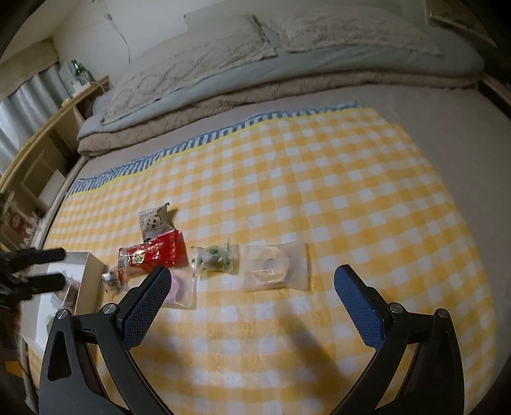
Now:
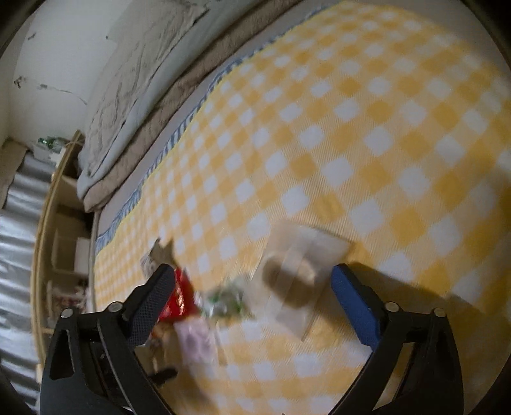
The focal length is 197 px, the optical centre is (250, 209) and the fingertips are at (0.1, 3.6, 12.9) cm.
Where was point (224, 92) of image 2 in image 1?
[261, 131]
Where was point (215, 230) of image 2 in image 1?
[222, 214]
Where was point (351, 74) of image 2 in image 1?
[343, 162]
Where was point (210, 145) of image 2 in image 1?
[236, 160]
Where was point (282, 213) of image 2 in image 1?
[273, 218]
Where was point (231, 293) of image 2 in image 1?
[220, 253]
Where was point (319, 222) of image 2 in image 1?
[294, 229]
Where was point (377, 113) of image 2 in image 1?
[345, 189]
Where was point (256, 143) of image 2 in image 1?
[270, 175]
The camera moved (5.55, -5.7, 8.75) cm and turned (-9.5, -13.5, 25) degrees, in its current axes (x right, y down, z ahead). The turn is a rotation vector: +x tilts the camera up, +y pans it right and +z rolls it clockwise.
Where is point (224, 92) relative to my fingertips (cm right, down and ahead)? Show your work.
In image 1: (261, 131)
Lens distortion: large, but it has little effect on this depth
Without the rotation = (261, 131) rotated by (9.5, 13.5, -25) degrees = (264, 81)
Parallax in x = 264 - 224 = 40 px
Pixels from centre = 264 - 250 = 14 px
Depth = (focal length × move right - pixels from centre × move ahead) / parallax = (197 × 5.55 - 14 × 8.75) / 40 = (1093.35 - 122.5) / 40 = 970.85 / 40 = 24.3 cm
Right of the camera ≈ -3.6 cm
Down from the camera ≈ -16.6 cm
From the fingertips = (right, down, depth) - fingertips = (-3.6, -16.6, 24.3) - (0.1, 3.6, 12.9) = (-3.7, -20.2, 11.4) cm
If I closed now, would that point be between the fingertips? no
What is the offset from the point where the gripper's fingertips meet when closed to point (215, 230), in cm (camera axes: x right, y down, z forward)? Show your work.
In image 1: (222, 214)
Lens distortion: small
Without the rotation = (222, 214) rotated by (9.5, 13.5, -25) degrees = (265, 183)
Parallax in x = 265 - 215 = 50 px
Pixels from centre = 265 - 250 = 15 px
Depth = (focal length × move right - pixels from centre × move ahead) / parallax = (197 × 5.55 - 15 × 8.75) / 50 = (1093.35 - 131.25) / 50 = 962.1 / 50 = 19.2 cm
Right of the camera ≈ -3.4 cm
Down from the camera ≈ 2.2 cm
From the fingertips = (right, down, depth) - fingertips = (-3.4, 2.2, 19.2) - (0.1, 3.6, 12.9) = (-3.5, -1.4, 6.3) cm
If I closed now, would that point be between the fingertips? no
